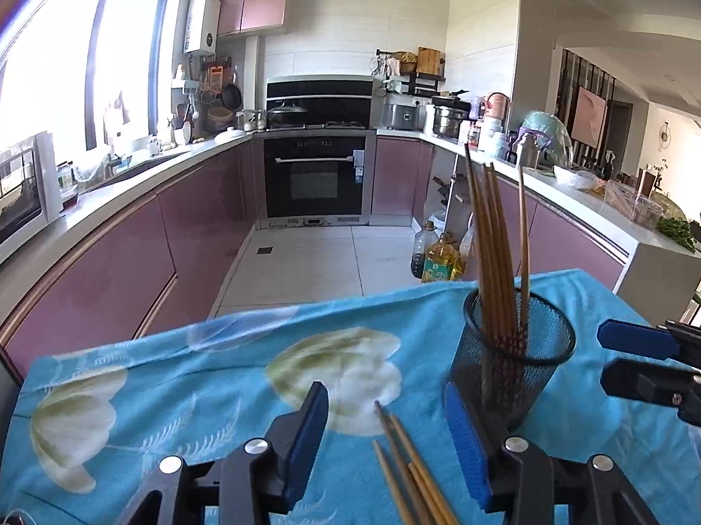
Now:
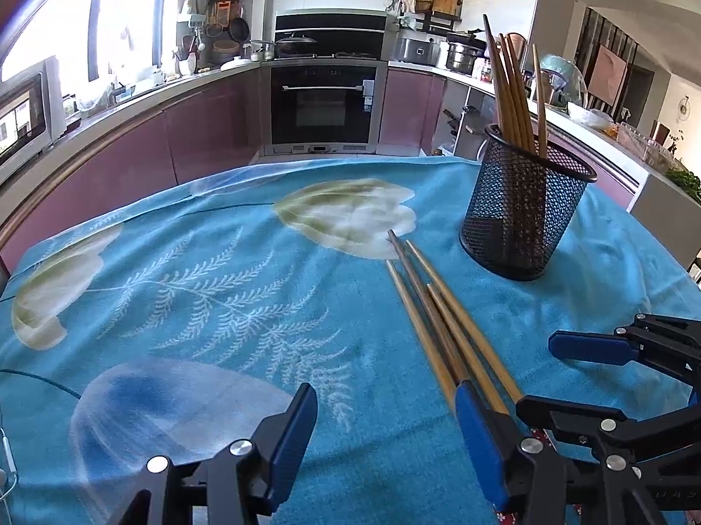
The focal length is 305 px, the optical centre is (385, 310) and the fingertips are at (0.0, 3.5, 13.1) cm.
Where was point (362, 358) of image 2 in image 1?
out of view
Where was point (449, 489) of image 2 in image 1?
out of view
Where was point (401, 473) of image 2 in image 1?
out of view
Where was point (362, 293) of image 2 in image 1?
[353, 475]
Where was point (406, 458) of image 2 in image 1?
out of view
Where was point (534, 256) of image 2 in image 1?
[512, 417]
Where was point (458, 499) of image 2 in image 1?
out of view
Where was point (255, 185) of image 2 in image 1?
[247, 342]
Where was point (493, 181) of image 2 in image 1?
[474, 346]
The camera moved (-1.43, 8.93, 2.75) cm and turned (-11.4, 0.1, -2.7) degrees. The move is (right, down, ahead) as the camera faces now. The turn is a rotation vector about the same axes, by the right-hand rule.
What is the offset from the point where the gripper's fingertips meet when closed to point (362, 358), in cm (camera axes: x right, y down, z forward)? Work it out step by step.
Match in image 1: out of view, so can't triangulate
Depth by eye ≈ 16.0 cm
Right of the camera = (x − centre x) × depth / focal length = (362 − 385) × 16.0 / 305 = -1.2 cm
Down from the camera = (y − centre y) × depth / focal length = (358 − 310) × 16.0 / 305 = 2.5 cm
Offset = (right, down, depth) − fingertips = (-1.2, 2.5, 16.0) − (0.0, 3.5, 13.1) = (-1.2, -1.0, 2.9) cm
Between the fingers? no
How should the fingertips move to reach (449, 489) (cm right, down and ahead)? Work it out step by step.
Match in image 1: out of view, so can't triangulate
Depth by eye ≈ 11.8 cm
Right of the camera ≈ 2.9 cm
Down from the camera ≈ 8.1 cm
Offset = (right, down, depth) − fingertips = (2.9, 8.1, 11.8) − (0.0, 3.5, 13.1) = (2.9, 4.6, -1.3) cm
Between the fingers? no
